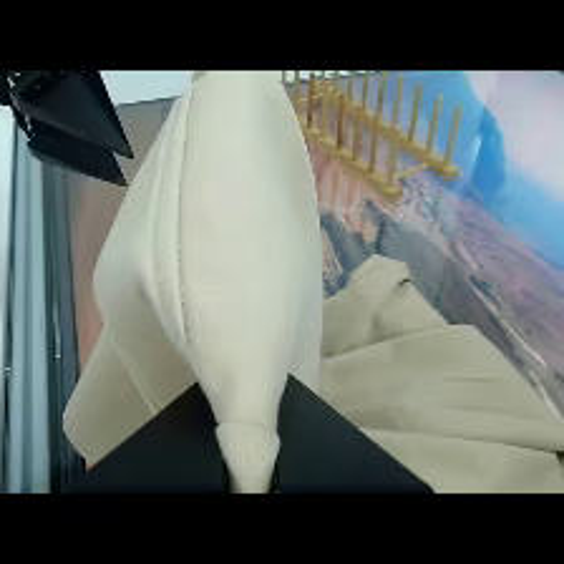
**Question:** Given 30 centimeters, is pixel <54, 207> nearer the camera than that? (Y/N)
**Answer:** N

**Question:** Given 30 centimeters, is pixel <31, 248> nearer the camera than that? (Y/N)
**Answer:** N

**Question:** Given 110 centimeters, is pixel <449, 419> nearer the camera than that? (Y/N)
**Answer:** Y

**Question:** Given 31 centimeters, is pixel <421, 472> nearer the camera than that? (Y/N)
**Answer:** N

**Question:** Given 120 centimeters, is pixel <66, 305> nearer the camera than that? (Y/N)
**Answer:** Y

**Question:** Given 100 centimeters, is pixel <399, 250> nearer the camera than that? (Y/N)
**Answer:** Y

